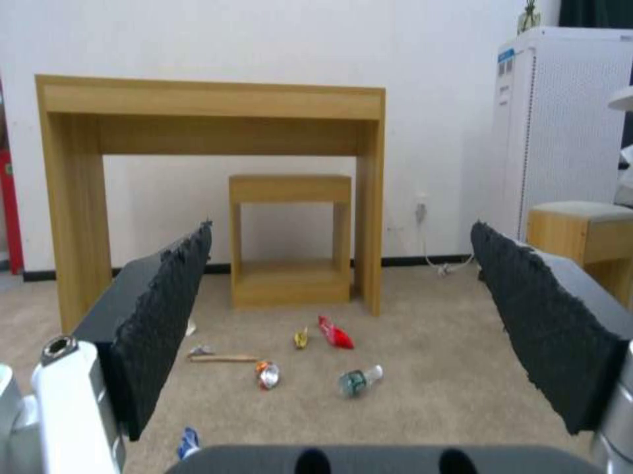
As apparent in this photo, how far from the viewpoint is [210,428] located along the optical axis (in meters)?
0.854

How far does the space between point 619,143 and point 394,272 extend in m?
1.239

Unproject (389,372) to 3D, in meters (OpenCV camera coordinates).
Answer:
(0.251, 0.350, 1.089)

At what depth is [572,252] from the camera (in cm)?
121.5

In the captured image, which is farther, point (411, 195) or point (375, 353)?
point (411, 195)

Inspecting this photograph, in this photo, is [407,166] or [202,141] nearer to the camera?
[202,141]

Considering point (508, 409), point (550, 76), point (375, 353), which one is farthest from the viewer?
point (550, 76)

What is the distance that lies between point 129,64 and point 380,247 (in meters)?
1.564

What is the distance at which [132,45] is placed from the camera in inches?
68.41

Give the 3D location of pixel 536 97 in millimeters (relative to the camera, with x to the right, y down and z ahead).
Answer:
(1057, -508, 1503)

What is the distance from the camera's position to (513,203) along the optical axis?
1.614 meters

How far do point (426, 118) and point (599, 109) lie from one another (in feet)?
2.787

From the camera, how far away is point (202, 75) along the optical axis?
5.930 feet

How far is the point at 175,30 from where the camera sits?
175.9 centimetres

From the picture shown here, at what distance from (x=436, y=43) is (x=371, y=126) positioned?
2.966 feet

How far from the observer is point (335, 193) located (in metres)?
1.528

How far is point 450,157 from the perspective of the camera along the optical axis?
2085 mm
